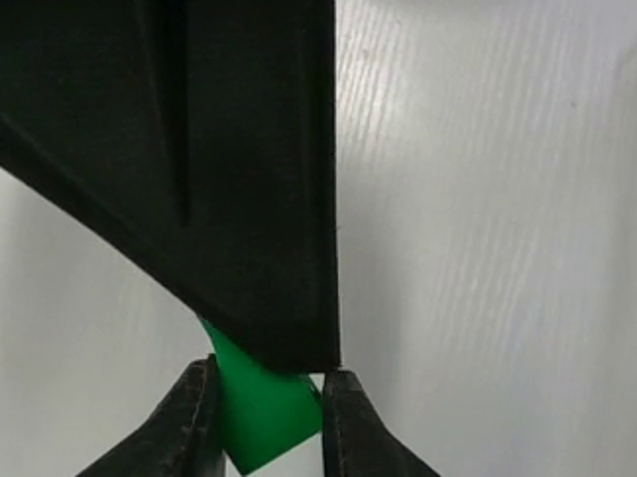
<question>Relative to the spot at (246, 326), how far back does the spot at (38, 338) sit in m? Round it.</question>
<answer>0.23 m</answer>
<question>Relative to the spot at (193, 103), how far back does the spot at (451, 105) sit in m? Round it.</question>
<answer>0.25 m</answer>
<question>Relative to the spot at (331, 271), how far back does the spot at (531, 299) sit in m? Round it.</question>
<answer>0.22 m</answer>
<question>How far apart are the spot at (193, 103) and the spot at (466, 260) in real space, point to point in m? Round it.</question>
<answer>0.25 m</answer>
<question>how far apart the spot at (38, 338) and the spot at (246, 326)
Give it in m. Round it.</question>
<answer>0.26 m</answer>
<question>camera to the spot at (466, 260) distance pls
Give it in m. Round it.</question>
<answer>0.34 m</answer>
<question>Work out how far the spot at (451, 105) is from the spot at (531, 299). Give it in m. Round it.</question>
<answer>0.10 m</answer>
